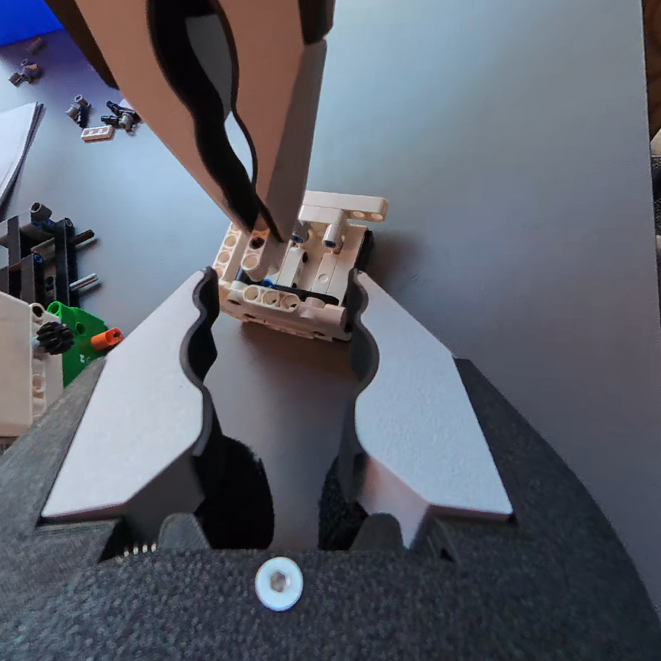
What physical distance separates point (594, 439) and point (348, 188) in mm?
140

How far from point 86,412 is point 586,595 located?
0.088 m

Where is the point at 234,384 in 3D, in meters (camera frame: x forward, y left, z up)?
(0.168, 0.044, -0.023)

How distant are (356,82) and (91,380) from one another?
209 mm

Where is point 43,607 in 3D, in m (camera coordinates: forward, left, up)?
(0.045, 0.036, -0.034)

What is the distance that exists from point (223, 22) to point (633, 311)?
16.1cm

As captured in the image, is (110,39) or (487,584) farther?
(110,39)

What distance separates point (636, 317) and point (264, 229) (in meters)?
0.135

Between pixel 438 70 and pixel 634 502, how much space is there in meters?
0.203

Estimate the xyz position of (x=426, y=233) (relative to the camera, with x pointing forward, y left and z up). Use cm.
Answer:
(17.4, -4.0, 4.3)

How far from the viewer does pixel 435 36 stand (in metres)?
0.210

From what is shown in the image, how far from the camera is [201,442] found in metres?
0.071

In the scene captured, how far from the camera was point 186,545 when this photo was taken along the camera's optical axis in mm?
56

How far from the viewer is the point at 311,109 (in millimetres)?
106

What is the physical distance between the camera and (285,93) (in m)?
0.098

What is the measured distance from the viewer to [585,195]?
16.6 centimetres

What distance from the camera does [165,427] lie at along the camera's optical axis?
73 mm

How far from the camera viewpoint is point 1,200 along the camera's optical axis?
23.6 cm

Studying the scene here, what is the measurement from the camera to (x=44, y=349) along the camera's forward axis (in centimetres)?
13.6
